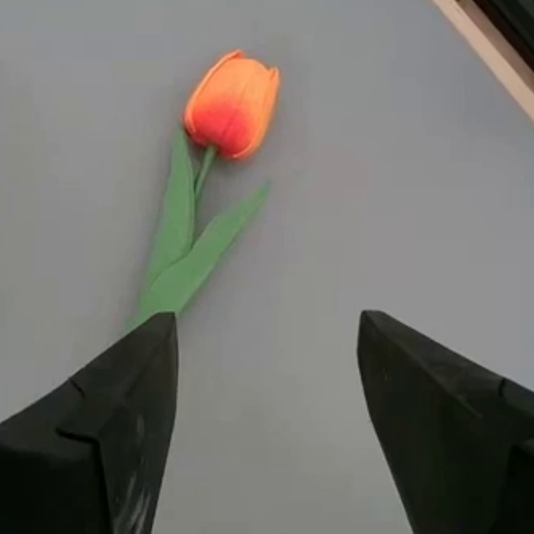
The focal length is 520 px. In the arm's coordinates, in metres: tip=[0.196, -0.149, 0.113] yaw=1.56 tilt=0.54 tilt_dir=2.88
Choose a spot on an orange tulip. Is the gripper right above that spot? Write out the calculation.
Orange tulip: at (230, 109)
Going straight down, the gripper lands at: (206, 332)
Offset right in the picture: about 0.007 m
Offset up in the picture: about 0.090 m
Picture right, in the arm's axes = (cos(yaw), sin(yaw)) = (cos(1.56), sin(1.56)) = (0.011, 1.000)
Picture up, in the arm's axes = (-sin(yaw), cos(yaw)) = (-1.000, 0.011)
Move = offset right * picture right + offset up * picture up = 0.007 * (0.011, 1.000) + 0.090 * (-1.000, 0.011) = (-0.090, 0.008) m
Goal = tip + move = (0.196, -0.149) + (-0.090, 0.008) = (0.106, -0.141) m
Length of the move = sqrt((-0.090)^2 + 0.008^2) = 0.090 m
Lined up (within 0.02 m)? 0.090 >= 0.02, so no
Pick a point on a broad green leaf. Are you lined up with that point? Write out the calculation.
Broad green leaf: at (178, 283)
Going straight down, the gripper lands at: (206, 332)
Offset right in the picture: about -0.012 m
Offset up in the picture: about 0.020 m
Picture right, in the arm's axes = (cos(yaw), sin(yaw)) = (cos(1.56), sin(1.56)) = (0.011, 1.000)
Picture up, in the arm's axes = (-sin(yaw), cos(yaw)) = (-1.000, 0.011)
Move = offset right * picture right + offset up * picture up = -0.012 * (0.011, 1.000) + 0.020 * (-1.000, 0.011) = (-0.020, -0.012) m
Goal = tip + move = (0.196, -0.149) + (-0.020, -0.012) = (0.176, -0.161) m
Length of the move = sqrt((-0.020)^2 + (-0.012)^2) = 0.023 m
Lined up (within 0.02 m)? 0.023 >= 0.02, so no
